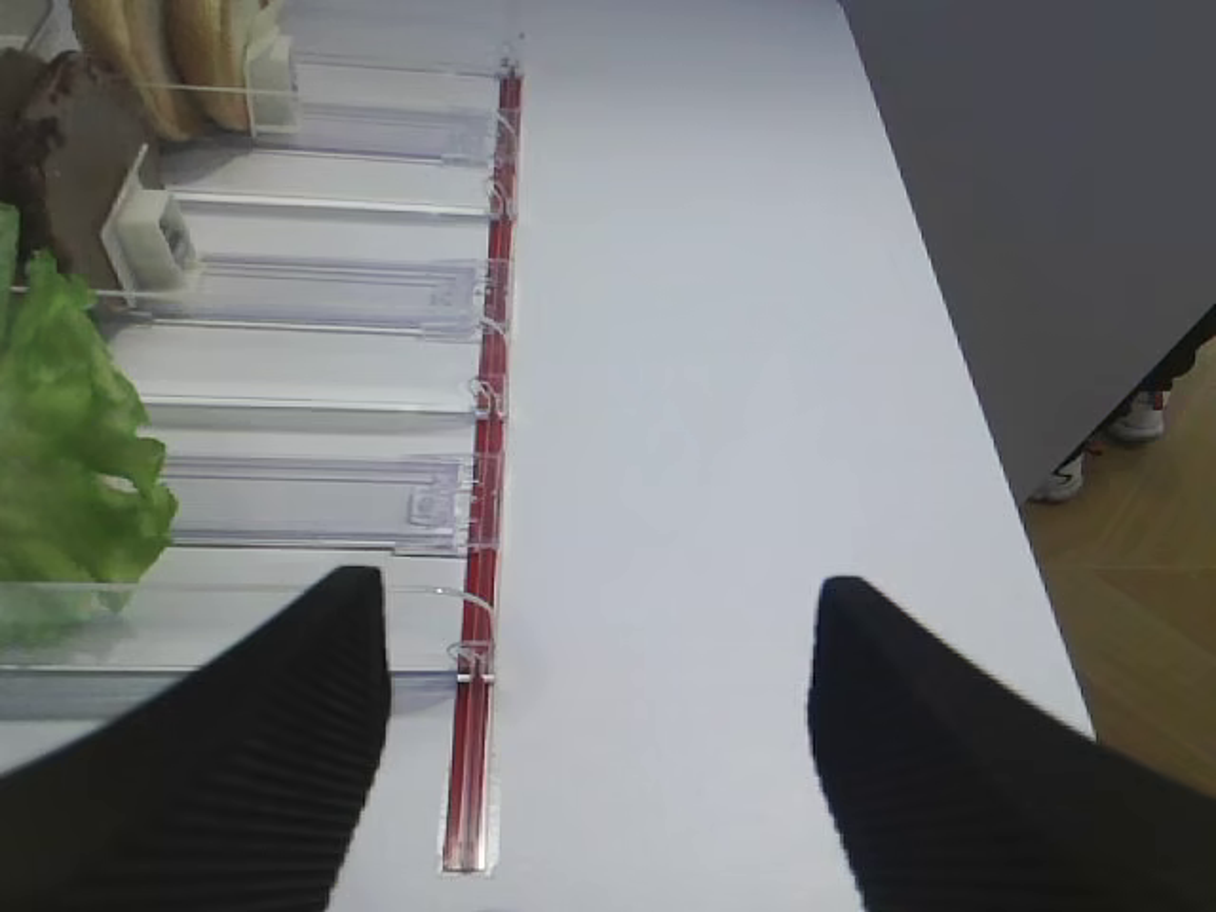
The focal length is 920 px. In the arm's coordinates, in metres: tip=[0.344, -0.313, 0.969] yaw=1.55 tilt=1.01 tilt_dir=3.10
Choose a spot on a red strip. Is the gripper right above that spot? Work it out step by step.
Red strip: at (487, 570)
Spot straight below the gripper: (582, 879)
Offset right in the picture ≈ -0.034 m
Offset up in the picture ≈ 0.095 m
Picture right, in the arm's axes = (cos(yaw), sin(yaw)) = (cos(1.55), sin(1.55)) = (0.021, 1.000)
Picture up, in the arm's axes = (-sin(yaw), cos(yaw)) = (-1.000, 0.021)
Move = offset right × picture right + offset up × picture up = -0.034 × (0.021, 1.000) + 0.095 × (-1.000, 0.021) = (-0.096, -0.032) m
Goal = tip + move = (0.344, -0.313) + (-0.096, -0.032) = (0.248, -0.345) m
Length of the move = √((-0.096)² + (-0.032)²) = 0.101 m
Lined up (within 0.02 m)? 0.101 ≥ 0.02, so no
